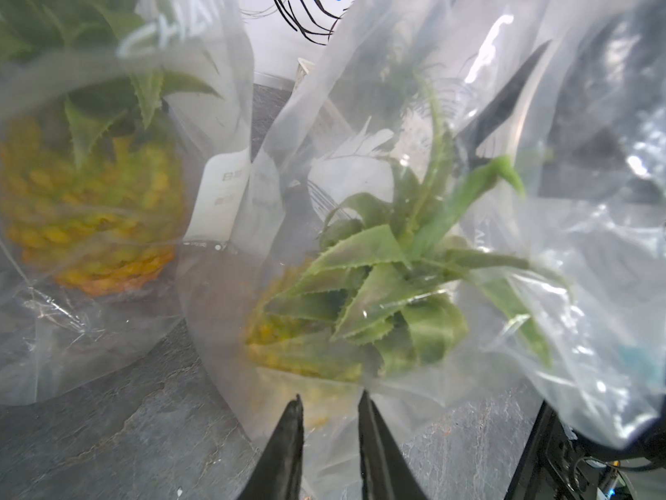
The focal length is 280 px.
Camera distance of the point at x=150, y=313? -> Estimated at 22.1cm.
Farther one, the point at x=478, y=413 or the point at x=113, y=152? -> I'd go with the point at x=478, y=413.
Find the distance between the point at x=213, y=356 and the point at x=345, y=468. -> Best guess: 13.8cm.
